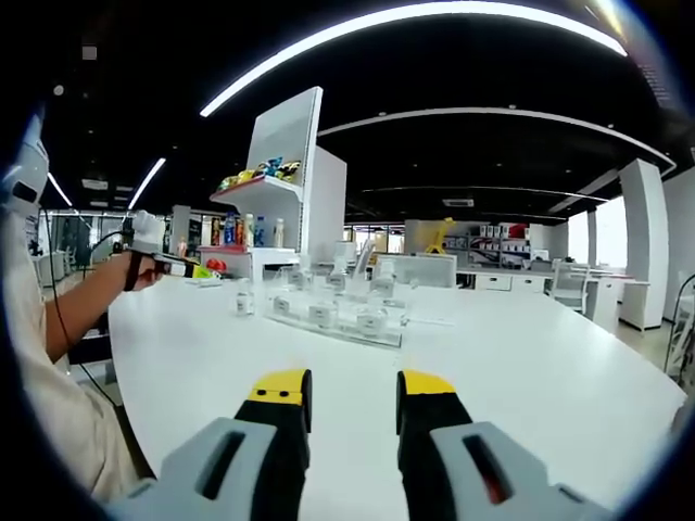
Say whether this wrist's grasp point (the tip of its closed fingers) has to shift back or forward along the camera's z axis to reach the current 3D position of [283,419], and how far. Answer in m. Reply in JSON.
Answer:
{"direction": "back", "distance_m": 0.073}

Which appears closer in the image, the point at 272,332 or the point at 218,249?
the point at 272,332

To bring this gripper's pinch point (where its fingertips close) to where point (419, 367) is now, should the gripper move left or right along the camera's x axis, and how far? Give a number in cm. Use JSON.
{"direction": "right", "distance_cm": 8.5}

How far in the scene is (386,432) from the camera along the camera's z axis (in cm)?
17.5

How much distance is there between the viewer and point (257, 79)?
1.56m

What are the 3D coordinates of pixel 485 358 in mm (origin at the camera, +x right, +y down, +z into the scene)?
(223, 168, 324)

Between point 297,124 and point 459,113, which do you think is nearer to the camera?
point 297,124

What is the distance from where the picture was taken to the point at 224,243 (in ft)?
3.96

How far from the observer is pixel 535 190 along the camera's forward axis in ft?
12.40

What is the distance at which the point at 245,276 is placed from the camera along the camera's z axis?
1.04 meters

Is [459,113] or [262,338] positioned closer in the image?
[262,338]

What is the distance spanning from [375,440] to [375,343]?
23.5 centimetres

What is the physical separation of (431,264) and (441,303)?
0.49m

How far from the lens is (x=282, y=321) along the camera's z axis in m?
0.50

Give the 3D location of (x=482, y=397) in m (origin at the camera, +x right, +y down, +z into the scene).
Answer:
(0.157, 0.170, 0.216)

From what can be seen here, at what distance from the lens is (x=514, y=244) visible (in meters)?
4.62

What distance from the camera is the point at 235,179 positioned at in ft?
4.29

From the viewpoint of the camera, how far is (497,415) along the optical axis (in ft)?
0.58

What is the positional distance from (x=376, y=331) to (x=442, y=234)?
2.48m

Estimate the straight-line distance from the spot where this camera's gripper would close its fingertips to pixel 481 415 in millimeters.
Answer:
180

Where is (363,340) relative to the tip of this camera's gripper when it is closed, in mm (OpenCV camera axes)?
(2, 93, 285)

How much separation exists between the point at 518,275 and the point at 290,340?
7.850 feet

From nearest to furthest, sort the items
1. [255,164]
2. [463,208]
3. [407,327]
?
[407,327], [255,164], [463,208]

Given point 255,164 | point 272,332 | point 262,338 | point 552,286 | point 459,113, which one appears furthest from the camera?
point 459,113

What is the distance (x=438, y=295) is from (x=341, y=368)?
0.71m

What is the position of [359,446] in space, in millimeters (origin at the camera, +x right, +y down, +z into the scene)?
(3, 166, 156)

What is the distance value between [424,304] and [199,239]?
7.75 metres
